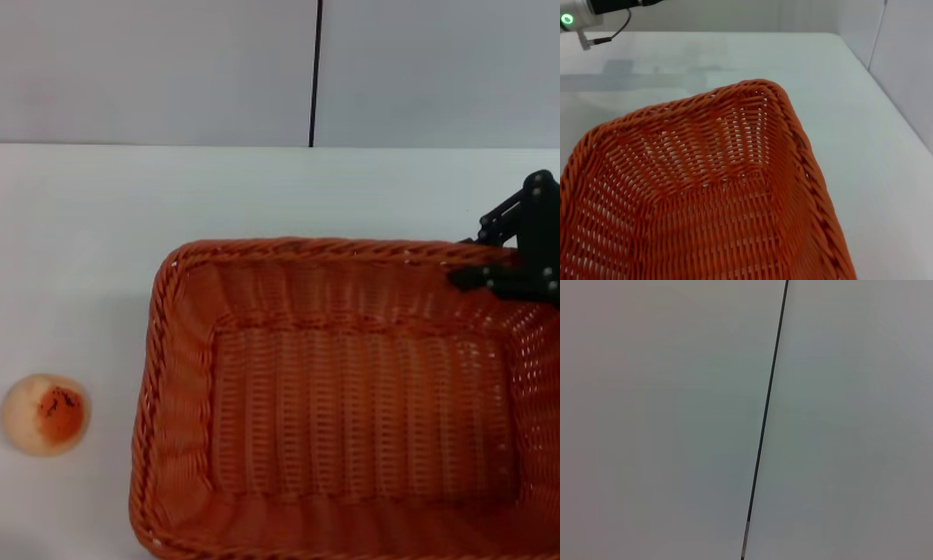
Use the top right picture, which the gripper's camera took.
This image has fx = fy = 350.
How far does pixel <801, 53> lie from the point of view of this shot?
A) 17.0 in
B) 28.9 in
B) 28.9 in
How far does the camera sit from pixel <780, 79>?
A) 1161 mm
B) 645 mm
B) 645 mm
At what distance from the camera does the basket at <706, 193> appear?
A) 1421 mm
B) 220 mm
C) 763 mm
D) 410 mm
D) 410 mm
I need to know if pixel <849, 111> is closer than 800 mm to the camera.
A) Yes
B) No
A) Yes
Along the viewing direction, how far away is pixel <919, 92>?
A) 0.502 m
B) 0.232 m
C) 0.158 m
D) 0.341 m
A) 0.502 m
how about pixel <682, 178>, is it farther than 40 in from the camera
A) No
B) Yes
A) No
